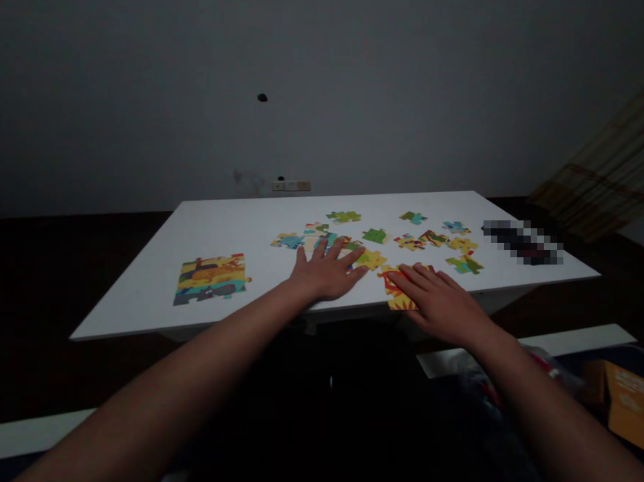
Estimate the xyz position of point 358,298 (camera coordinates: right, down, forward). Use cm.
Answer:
(6.2, 12.5, 36.5)

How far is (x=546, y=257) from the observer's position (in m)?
0.431

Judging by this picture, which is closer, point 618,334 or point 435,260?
point 435,260

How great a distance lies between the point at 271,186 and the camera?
1519mm

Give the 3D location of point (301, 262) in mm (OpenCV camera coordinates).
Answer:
(-36, 55, 430)

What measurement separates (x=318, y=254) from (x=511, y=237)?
1.483 ft

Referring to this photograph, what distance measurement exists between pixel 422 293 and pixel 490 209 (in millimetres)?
476

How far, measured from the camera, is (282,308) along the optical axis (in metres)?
0.287

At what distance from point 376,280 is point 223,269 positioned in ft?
0.924

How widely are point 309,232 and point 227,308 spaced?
251 millimetres

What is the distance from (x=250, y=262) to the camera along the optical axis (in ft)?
1.480

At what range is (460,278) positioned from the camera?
1.260 ft

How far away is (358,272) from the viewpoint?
0.398 meters

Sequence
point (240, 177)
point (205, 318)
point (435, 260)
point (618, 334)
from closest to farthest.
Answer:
point (205, 318) < point (435, 260) < point (618, 334) < point (240, 177)

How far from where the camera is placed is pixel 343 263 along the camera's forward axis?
41.4 centimetres

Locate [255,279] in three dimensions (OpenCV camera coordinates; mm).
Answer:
(-115, 90, 420)

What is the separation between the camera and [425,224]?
535mm

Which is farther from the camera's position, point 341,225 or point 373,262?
point 341,225

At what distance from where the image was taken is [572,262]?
41.6 centimetres

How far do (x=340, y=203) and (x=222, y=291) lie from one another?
42.1 centimetres

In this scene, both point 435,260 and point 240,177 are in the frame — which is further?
point 240,177

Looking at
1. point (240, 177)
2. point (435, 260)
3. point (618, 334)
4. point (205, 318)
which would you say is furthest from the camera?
point (240, 177)

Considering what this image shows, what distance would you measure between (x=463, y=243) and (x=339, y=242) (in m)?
0.284
